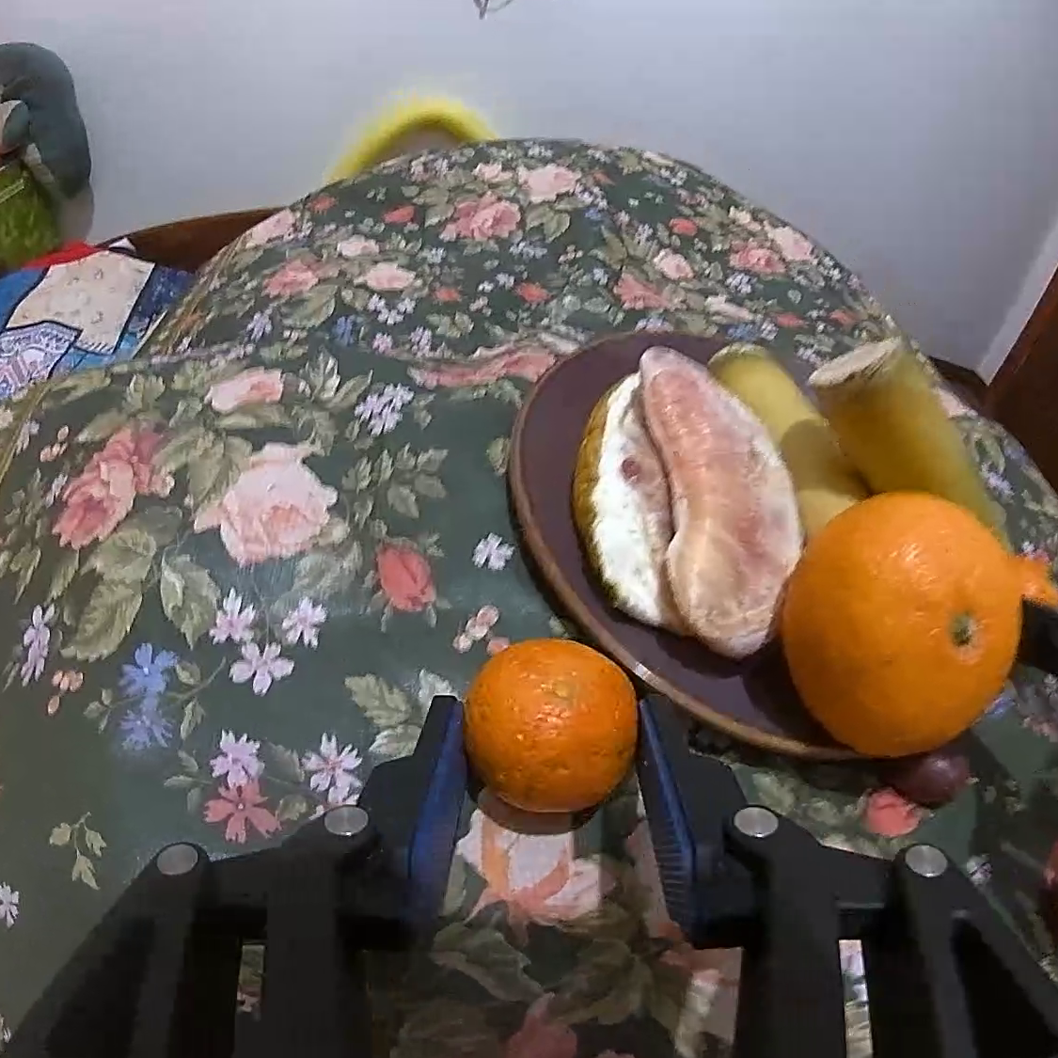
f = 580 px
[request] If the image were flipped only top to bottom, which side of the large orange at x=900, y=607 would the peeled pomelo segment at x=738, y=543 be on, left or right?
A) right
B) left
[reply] B
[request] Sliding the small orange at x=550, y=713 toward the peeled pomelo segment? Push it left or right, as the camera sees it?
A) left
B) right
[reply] B
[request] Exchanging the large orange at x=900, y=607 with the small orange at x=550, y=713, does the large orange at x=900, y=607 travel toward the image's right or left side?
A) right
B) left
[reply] B
